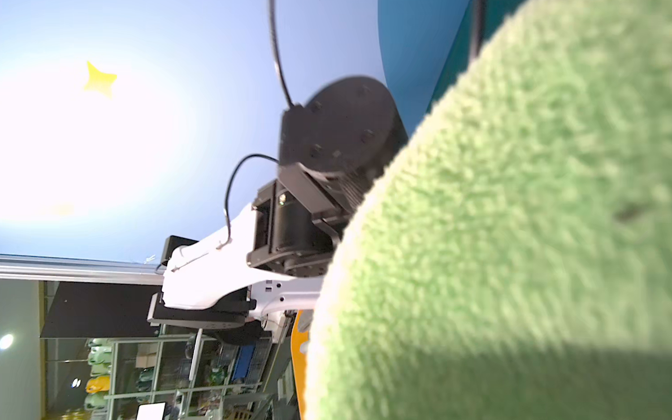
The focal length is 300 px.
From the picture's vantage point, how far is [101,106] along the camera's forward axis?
2.009 ft

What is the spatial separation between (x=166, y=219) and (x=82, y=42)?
1.176 ft

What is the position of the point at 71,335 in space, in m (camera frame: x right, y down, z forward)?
(-0.653, 0.290, 0.812)

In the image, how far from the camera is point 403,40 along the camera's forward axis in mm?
676

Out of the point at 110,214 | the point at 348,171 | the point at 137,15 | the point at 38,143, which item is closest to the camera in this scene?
the point at 348,171

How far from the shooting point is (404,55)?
2.268ft

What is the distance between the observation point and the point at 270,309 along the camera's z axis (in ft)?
1.43

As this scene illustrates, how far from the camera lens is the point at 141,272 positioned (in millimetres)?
783

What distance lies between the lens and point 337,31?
645 mm

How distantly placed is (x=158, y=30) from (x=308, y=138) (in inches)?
22.80

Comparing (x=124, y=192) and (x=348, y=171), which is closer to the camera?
(x=348, y=171)

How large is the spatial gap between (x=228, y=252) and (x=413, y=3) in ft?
2.08

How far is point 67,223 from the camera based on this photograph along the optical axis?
2.344 feet

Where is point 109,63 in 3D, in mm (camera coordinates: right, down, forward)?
(-410, -249, 580)

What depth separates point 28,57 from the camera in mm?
552

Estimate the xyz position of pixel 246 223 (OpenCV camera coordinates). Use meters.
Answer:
(-0.079, 0.011, 0.281)

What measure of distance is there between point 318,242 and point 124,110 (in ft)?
1.99

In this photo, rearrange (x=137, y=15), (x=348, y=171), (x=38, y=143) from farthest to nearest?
(x=38, y=143)
(x=137, y=15)
(x=348, y=171)

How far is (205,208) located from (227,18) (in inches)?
15.81

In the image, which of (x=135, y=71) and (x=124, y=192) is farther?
(x=124, y=192)

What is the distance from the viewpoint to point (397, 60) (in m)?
0.69

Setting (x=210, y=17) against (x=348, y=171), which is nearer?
(x=348, y=171)

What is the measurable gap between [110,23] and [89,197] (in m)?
0.34
